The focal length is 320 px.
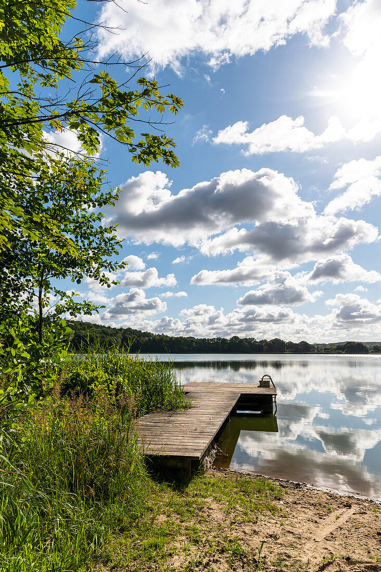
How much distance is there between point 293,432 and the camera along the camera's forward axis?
10.7 metres

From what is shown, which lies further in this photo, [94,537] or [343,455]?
[343,455]

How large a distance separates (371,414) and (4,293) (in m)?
15.1

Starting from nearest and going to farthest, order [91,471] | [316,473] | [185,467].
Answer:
[91,471]
[185,467]
[316,473]

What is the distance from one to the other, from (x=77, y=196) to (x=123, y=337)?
19.0 ft

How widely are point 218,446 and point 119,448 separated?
17.6ft

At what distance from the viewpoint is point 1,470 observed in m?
2.21

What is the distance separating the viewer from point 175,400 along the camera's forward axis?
29.9ft

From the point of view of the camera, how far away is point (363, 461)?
8.16 m

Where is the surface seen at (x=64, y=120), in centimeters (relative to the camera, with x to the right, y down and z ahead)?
(-115, -151, 289)

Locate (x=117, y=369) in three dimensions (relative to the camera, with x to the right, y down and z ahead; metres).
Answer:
(-2.14, 2.48, 9.33)

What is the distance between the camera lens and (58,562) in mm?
2654

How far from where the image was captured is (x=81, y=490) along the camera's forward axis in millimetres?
3664

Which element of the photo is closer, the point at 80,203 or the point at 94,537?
the point at 94,537

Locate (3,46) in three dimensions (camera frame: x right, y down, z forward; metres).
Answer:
(-1.77, -2.27, 3.00)

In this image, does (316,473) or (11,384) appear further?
(316,473)

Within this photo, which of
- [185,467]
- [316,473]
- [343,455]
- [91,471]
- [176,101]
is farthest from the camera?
[343,455]

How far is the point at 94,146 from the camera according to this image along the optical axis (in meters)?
3.46

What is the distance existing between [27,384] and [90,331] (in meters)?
6.50

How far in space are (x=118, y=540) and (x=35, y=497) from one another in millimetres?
1133

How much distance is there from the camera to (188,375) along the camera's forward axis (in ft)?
84.2

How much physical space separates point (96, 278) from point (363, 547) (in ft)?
18.5

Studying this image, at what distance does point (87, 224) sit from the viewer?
6.07 m
